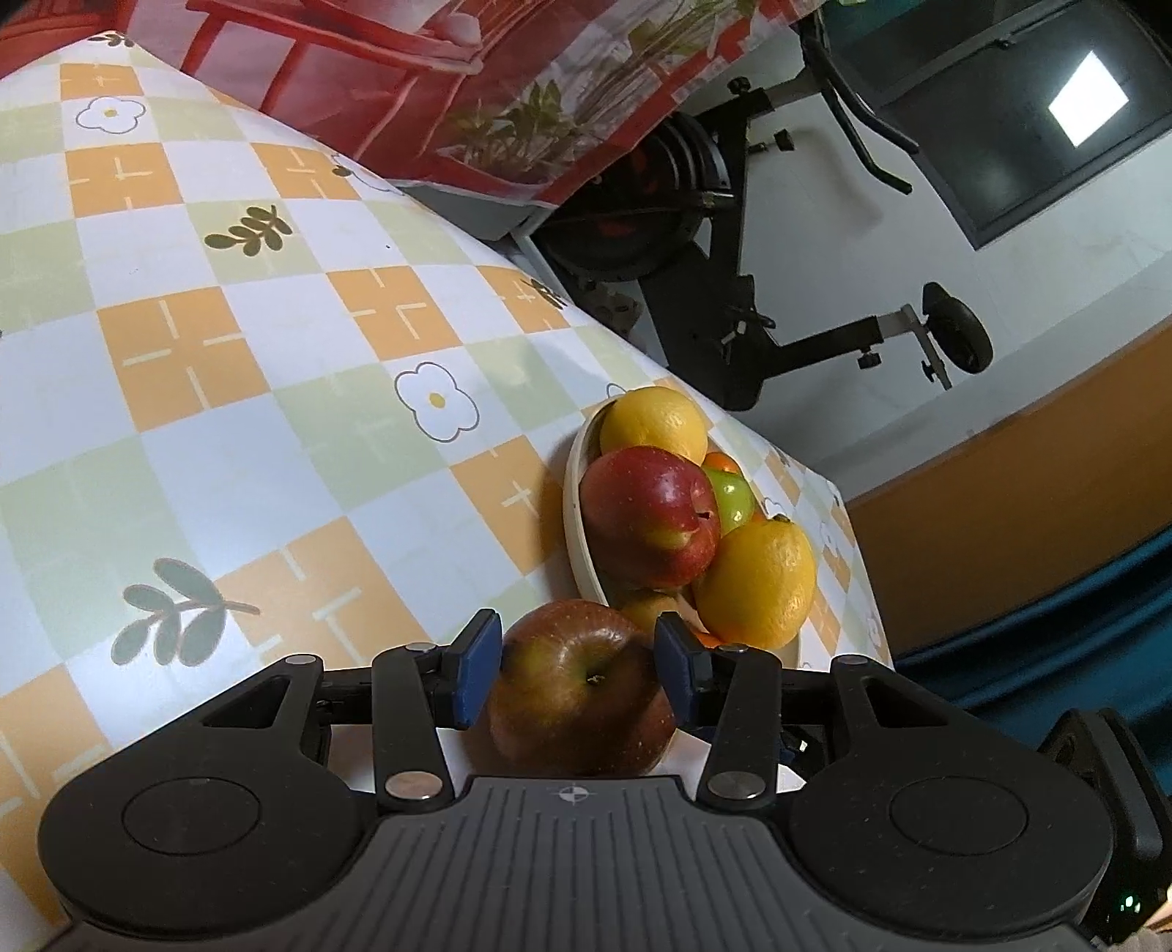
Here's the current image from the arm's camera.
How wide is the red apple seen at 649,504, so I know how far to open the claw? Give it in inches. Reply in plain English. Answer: In reality, the red apple seen at 649,504 is 2.1 in wide.
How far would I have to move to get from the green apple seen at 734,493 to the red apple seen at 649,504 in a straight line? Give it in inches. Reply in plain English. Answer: From the green apple seen at 734,493 to the red apple seen at 649,504 it is 3.6 in.
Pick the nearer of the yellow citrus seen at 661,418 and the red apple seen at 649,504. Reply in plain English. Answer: Between the yellow citrus seen at 661,418 and the red apple seen at 649,504, the one closer to the camera is the red apple.
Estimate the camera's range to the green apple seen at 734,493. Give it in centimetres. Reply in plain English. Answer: Measured from the camera, the green apple seen at 734,493 is 27.9 cm away.
